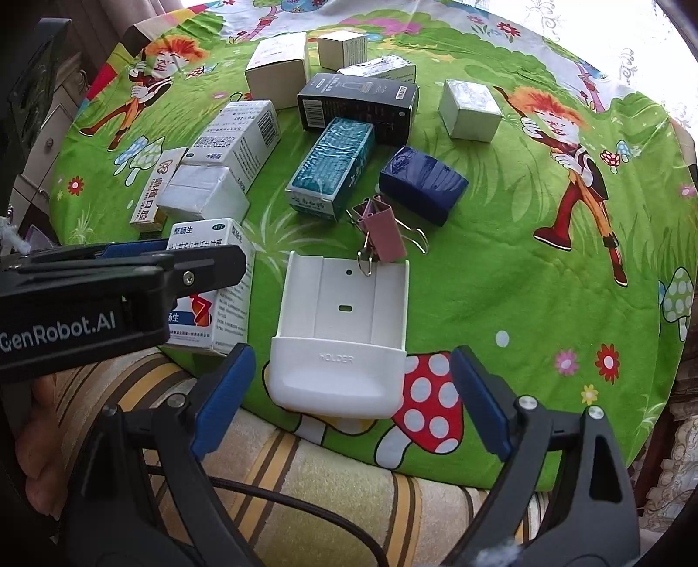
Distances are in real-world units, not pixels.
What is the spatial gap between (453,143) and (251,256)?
175 mm

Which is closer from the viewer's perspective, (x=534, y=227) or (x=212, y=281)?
(x=212, y=281)

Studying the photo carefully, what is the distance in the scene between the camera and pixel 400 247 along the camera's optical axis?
14.1 cm

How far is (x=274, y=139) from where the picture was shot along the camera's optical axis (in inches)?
7.39

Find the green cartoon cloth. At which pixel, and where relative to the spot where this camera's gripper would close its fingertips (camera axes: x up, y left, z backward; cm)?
[502,262], offset (4.2, -9.3, -2.3)

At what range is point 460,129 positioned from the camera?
181 millimetres

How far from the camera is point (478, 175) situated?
0.18m

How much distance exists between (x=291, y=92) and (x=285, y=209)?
0.391 ft

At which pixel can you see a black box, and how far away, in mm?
[358,105], 158 mm

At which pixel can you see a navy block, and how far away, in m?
(423, 183), 0.146 m

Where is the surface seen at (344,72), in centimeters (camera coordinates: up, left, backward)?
(18.1, 0.8, -19.6)

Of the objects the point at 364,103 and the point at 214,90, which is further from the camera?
the point at 214,90

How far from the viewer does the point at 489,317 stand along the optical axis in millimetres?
141

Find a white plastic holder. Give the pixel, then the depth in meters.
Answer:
[345,332], 0.141 meters

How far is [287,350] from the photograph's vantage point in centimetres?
11.5

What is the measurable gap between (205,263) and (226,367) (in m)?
0.04

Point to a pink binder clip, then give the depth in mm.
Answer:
[384, 231], 135 mm

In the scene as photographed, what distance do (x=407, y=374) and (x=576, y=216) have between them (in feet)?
0.62

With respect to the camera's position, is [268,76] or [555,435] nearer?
[555,435]

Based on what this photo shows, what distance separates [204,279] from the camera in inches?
3.76

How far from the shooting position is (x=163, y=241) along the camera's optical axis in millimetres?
131

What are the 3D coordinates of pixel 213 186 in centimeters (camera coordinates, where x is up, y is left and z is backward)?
(4.8, 8.0, -13.3)

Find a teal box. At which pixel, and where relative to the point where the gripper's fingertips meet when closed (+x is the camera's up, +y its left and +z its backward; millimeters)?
[332,170], offset (94, 13, -18)
